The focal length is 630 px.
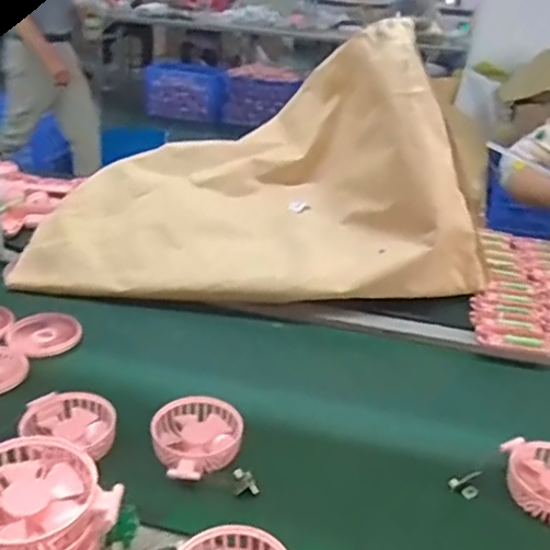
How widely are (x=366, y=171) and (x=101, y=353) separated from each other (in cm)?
47.2

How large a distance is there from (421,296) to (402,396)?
179 millimetres

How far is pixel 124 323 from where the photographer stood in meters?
0.843

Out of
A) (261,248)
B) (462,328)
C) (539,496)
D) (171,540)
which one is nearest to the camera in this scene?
(171,540)

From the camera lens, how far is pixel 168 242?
0.982 meters

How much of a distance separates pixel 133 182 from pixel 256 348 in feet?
1.294

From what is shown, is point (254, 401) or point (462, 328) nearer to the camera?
point (254, 401)

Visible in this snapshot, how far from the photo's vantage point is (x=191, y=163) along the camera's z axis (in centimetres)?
110.2

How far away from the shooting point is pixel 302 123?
1079mm

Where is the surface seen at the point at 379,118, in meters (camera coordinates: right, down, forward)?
(0.160, -0.239, 0.964)

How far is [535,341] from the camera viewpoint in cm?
83.3

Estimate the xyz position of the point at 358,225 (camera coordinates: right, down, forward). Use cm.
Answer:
(12.5, -7.5, 94.4)

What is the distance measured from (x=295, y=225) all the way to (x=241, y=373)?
0.914 feet

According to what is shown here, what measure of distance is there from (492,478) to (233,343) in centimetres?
36.4

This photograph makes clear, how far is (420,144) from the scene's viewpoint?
36.68 inches

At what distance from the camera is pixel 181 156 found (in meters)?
1.106

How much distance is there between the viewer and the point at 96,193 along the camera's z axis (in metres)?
1.048

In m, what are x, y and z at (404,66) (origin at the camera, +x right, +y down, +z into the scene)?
(0.191, -0.307, 0.926)

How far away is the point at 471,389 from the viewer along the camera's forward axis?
0.783m

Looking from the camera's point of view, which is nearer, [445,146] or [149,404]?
[149,404]

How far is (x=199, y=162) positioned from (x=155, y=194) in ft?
0.348

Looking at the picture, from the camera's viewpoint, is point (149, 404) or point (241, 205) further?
point (241, 205)

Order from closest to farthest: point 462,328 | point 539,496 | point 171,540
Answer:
point 171,540
point 539,496
point 462,328
